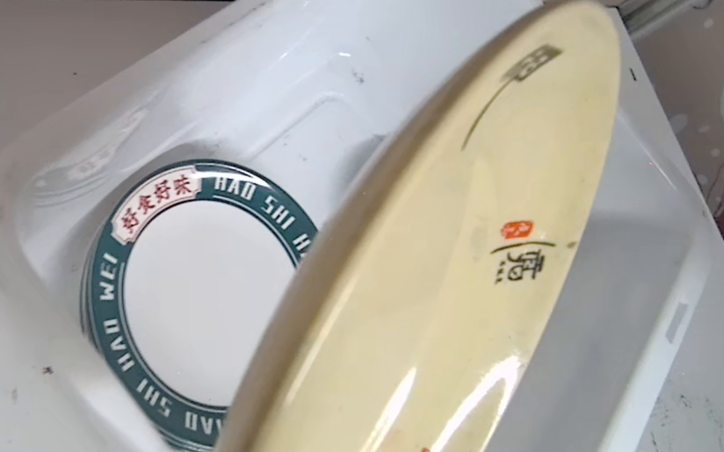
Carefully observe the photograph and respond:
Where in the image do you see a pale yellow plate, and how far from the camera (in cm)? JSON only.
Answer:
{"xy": [423, 359], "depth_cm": 16.8}

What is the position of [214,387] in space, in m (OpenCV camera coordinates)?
(-0.094, 0.097, 0.368)

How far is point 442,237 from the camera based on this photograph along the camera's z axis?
0.494 ft

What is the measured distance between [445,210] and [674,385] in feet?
2.072

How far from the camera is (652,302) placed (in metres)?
0.467

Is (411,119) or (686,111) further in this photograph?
(686,111)

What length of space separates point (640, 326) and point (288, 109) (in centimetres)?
28.2

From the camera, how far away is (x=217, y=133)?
0.439 metres

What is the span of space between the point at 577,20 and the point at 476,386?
3.88 inches

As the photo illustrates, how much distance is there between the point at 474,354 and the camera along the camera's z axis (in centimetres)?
18.4

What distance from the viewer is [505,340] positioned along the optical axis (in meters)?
0.191

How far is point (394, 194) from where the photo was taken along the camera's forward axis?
3.41 inches

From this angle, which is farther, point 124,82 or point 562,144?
point 124,82

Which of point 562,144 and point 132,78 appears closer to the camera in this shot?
point 562,144

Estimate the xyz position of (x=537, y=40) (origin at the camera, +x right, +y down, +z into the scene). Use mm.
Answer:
(29, -31, 119)

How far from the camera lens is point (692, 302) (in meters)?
0.470

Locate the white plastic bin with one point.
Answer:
(350, 21)

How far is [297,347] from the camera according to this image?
7.7cm

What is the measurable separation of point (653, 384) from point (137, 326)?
31.0cm
